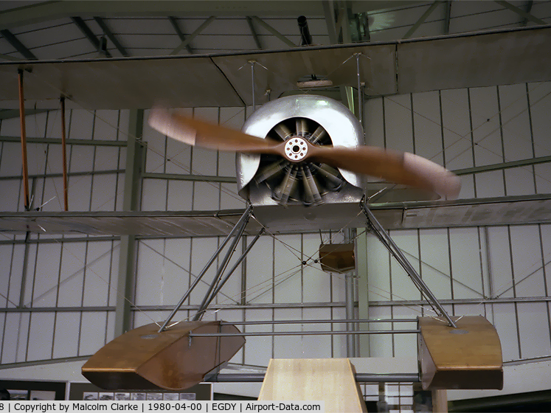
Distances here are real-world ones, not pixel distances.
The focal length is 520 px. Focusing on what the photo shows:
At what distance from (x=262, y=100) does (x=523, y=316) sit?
33.7ft

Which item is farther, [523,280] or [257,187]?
[523,280]

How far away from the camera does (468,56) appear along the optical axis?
5.95 meters

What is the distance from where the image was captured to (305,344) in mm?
15046

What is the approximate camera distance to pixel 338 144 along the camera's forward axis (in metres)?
5.01

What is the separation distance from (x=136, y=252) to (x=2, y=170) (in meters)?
5.85

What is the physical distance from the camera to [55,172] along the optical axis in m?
17.5

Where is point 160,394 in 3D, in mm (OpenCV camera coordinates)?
(-2083, 3399, 9406)

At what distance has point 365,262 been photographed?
14.6 m

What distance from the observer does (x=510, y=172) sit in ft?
46.6

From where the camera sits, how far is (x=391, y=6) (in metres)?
9.95

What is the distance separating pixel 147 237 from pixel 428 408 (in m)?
12.9

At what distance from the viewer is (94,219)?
22.4 ft

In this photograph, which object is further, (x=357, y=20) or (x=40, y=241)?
(x=40, y=241)

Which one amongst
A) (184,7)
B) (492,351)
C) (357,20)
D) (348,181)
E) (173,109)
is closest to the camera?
(492,351)

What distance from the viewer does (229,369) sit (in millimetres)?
12466

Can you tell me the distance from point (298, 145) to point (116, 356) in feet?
8.11

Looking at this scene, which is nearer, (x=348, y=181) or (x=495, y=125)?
(x=348, y=181)

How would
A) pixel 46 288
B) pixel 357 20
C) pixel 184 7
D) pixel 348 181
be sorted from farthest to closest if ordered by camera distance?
pixel 46 288, pixel 357 20, pixel 184 7, pixel 348 181

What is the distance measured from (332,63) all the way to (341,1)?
4.74 meters

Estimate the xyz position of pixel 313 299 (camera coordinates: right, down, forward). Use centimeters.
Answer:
(111, 272, 1524)

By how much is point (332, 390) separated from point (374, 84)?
3947 millimetres

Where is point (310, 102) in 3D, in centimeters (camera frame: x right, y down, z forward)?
(35, -103, 511)
